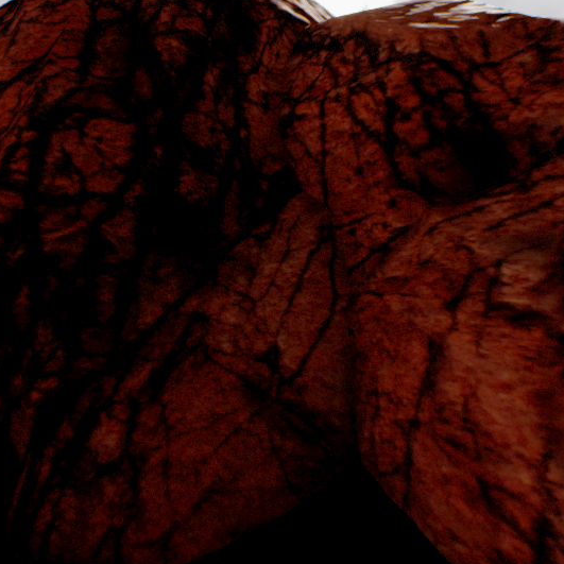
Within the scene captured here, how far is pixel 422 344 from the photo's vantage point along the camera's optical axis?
13.7 feet

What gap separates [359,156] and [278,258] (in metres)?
2.28

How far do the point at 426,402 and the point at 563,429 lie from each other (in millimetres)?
1144

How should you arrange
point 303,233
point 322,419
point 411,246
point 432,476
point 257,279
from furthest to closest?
point 303,233 → point 257,279 → point 411,246 → point 322,419 → point 432,476

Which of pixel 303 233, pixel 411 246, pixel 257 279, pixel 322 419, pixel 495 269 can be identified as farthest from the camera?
pixel 303 233

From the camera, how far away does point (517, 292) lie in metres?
3.83

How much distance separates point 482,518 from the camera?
3.12 m

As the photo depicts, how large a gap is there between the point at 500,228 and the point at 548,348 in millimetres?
1598

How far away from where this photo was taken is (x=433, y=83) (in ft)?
18.6

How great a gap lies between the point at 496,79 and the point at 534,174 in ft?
6.72

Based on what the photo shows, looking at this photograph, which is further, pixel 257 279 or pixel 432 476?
pixel 257 279

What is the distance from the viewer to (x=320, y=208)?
6.40 meters

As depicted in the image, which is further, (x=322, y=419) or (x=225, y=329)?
(x=225, y=329)

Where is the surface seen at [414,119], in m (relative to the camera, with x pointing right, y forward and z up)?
(2.17, 5.71, 2.67)

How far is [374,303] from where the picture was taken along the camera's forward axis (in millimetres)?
5002

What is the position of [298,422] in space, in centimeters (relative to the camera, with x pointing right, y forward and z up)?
(21, 456, -186)

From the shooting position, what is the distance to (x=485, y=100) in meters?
5.44

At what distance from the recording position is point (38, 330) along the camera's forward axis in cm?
449

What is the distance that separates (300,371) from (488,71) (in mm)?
5558

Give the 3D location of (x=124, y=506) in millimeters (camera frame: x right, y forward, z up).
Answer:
(-1720, 3634, -2445)

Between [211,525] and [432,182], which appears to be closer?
[211,525]

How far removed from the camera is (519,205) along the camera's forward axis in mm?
4390

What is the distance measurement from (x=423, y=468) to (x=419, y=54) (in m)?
6.10
